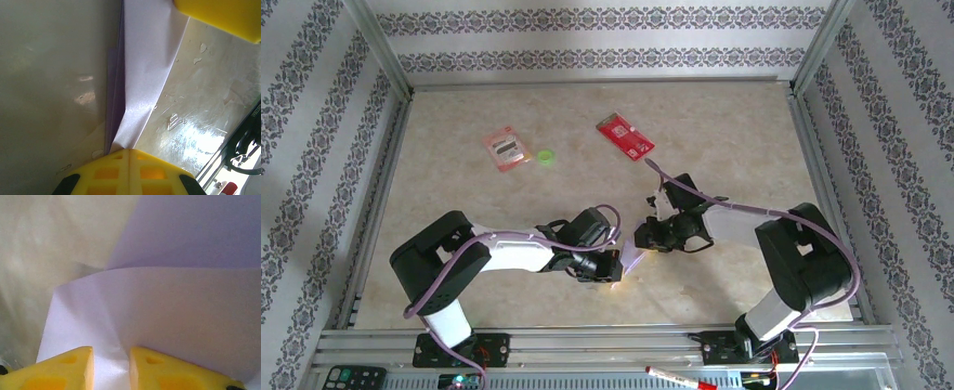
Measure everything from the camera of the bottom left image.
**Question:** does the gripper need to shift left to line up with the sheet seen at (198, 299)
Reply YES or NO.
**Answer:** NO

